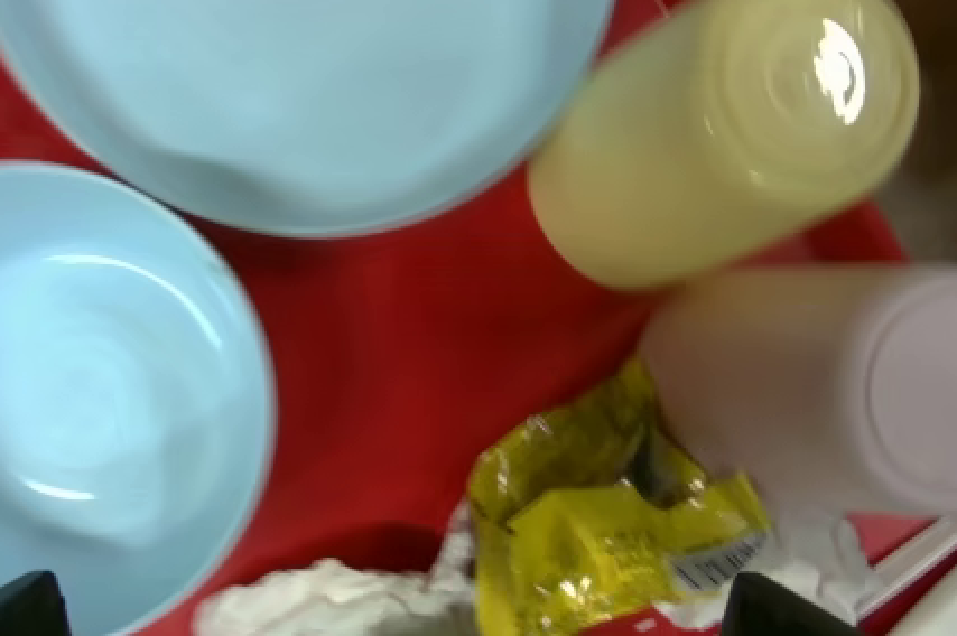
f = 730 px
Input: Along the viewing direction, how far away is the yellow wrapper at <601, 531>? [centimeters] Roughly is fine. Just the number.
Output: 19
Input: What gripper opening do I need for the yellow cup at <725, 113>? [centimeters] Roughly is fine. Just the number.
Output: 6
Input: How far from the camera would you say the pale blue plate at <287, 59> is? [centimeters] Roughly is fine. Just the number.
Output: 22
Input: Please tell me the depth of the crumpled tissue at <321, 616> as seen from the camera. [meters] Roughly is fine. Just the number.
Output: 0.21
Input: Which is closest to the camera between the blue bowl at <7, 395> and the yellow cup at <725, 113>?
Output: yellow cup
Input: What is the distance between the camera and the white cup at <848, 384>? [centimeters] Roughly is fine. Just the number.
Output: 15
